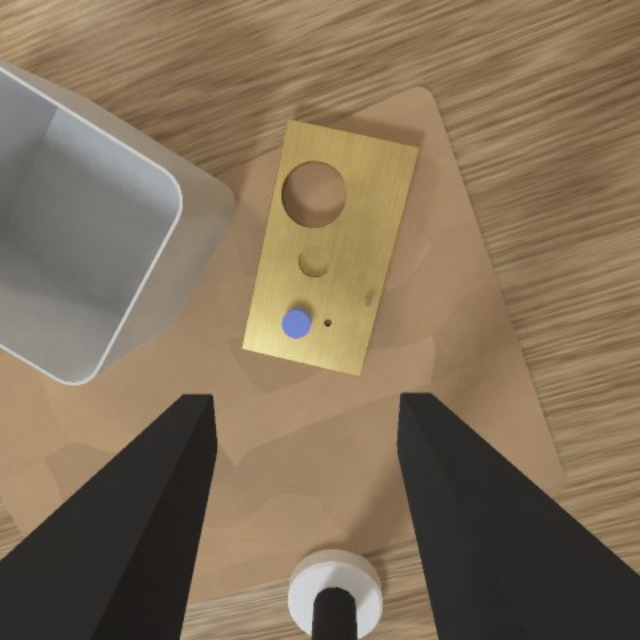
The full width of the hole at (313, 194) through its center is 5 cm.
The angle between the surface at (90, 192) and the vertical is 90°.
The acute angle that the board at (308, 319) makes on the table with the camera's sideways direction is 77°.
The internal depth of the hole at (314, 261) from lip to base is 1 cm.
